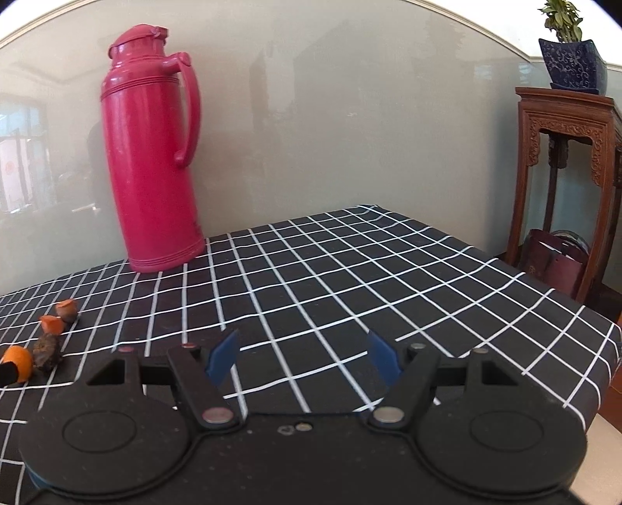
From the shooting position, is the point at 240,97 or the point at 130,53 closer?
the point at 130,53

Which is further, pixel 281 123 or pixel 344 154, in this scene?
pixel 344 154

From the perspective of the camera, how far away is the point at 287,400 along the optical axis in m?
0.18

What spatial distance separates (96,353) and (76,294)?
0.18m

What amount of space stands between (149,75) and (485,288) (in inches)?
19.12

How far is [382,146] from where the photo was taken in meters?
0.57

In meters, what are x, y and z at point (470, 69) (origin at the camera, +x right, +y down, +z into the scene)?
(0.466, -0.549, 0.576)

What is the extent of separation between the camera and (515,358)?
17.3cm

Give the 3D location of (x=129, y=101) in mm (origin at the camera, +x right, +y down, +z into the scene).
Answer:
(-234, -218, 289)

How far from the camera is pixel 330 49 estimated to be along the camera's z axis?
17.95 inches

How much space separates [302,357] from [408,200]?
0.54 meters

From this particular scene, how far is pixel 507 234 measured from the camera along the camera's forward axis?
86.5 cm

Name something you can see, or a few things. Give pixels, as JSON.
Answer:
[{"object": "carved wooden stand", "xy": [560, 163]}, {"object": "blue plant pot", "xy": [573, 66]}]

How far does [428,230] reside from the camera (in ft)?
1.41

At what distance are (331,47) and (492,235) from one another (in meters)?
0.77

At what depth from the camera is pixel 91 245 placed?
43.2cm

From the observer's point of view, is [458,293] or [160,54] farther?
[160,54]

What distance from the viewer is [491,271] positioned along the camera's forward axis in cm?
29.3
